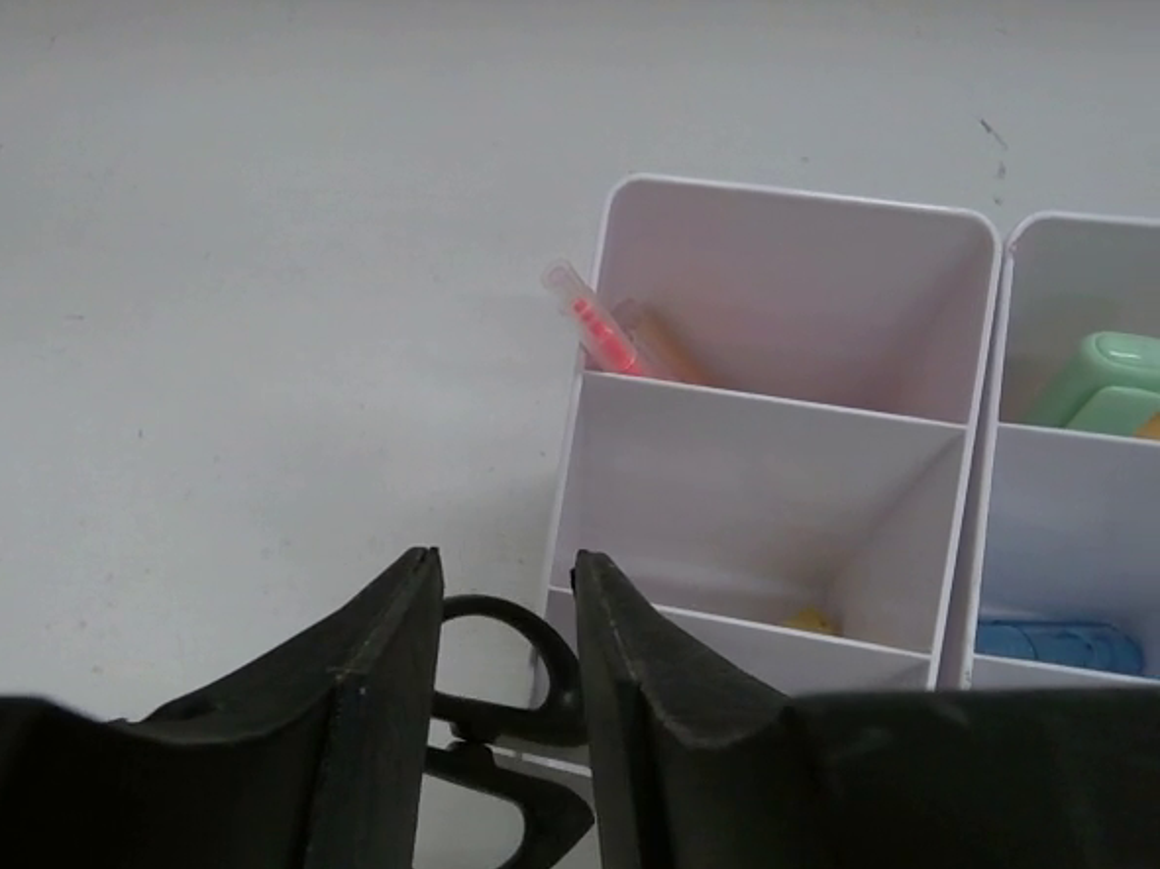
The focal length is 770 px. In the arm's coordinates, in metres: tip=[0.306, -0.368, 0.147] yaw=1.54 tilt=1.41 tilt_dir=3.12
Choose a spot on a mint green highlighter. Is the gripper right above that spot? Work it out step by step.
Mint green highlighter: pixel (1106, 391)
Going straight down, the gripper lands at: (519, 634)
Gap right in the picture: about 0.141 m
Gap up in the picture: about 0.047 m
Picture right, in the arm's axes = (cos(yaw), sin(yaw)) = (cos(1.54), sin(1.54)) = (0.031, 1.000)
Picture up, in the arm's axes = (-sin(yaw), cos(yaw)) = (-1.000, 0.031)
Move = gap right * picture right + gap up * picture up = 0.141 * (0.031, 1.000) + 0.047 * (-1.000, 0.031) = (-0.043, 0.142) m
Target = tip + move = (0.306, -0.368) + (-0.043, 0.142) = (0.263, -0.226) m
Distance to move = sqrt((-0.043)^2 + 0.142^2) = 0.148 m
Lined up (within 0.02 m)? 0.148 >= 0.02, so no
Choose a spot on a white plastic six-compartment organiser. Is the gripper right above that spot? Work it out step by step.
White plastic six-compartment organiser: pixel (860, 479)
Going straight down, the gripper lands at: (519, 634)
Gap right in the picture: about 0.091 m
Gap up in the picture: about 0.041 m
Picture right, in the arm's axes = (cos(yaw), sin(yaw)) = (cos(1.54), sin(1.54)) = (0.031, 1.000)
Picture up, in the arm's axes = (-sin(yaw), cos(yaw)) = (-1.000, 0.031)
Move = gap right * picture right + gap up * picture up = 0.091 * (0.031, 1.000) + 0.041 * (-1.000, 0.031) = (-0.038, 0.092) m
Target = tip + move = (0.306, -0.368) + (-0.038, 0.092) = (0.268, -0.276) m
Distance to move = sqrt((-0.038)^2 + 0.092^2) = 0.100 m
Lined up (within 0.02 m)? 0.100 >= 0.02, so no
